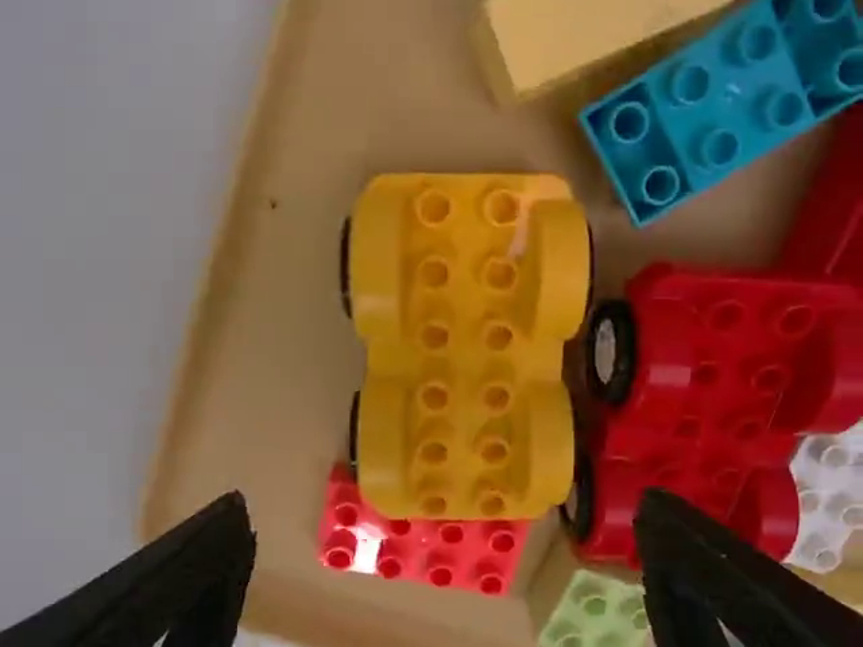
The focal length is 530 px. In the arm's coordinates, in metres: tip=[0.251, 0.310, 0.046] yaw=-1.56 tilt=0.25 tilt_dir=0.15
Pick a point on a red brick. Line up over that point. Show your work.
Red brick: at (425, 546)
Spot straight below the gripper: (451, 420)
Error right in the picture ≈ -0.009 m
Error up in the picture ≈ -0.050 m
Picture right, in the arm's axes = (cos(yaw), sin(yaw)) = (cos(-1.56), sin(-1.56)) = (0.011, -1.000)
Picture up, in the arm's axes = (-sin(yaw), cos(yaw)) = (1.000, 0.011)
Move = error right × picture right + error up × picture up = -0.009 × (0.011, -1.000) + (-0.050) × (1.000, 0.011) = (-0.050, 0.008) m
Target = tip + move = (0.251, 0.310) + (-0.050, 0.008) = (0.201, 0.318) m
Distance to move = √((-0.050)² + 0.008²) = 0.051 m
Already lined up (within 0.02 m)? 0.051 ≥ 0.02, so no
